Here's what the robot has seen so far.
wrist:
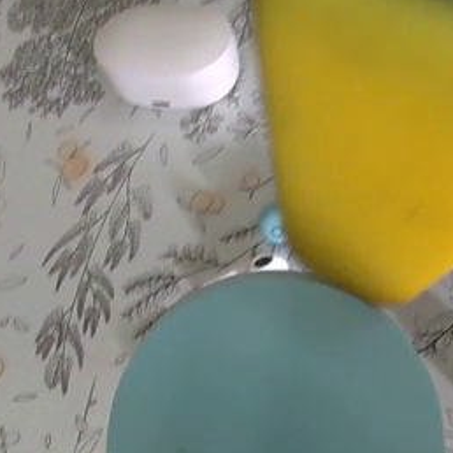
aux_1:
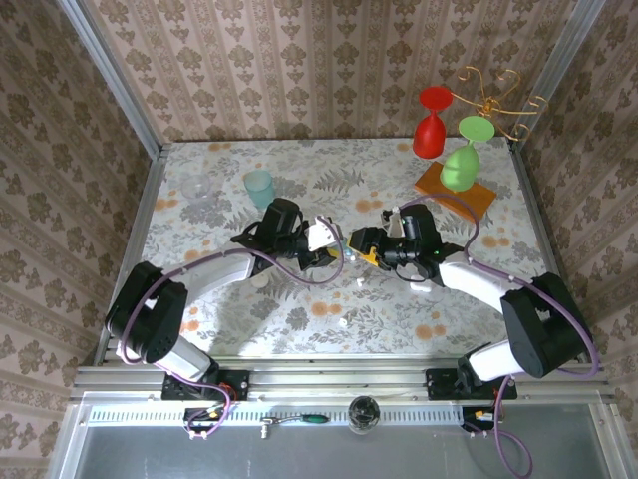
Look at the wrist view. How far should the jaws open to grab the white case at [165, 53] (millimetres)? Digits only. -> 58
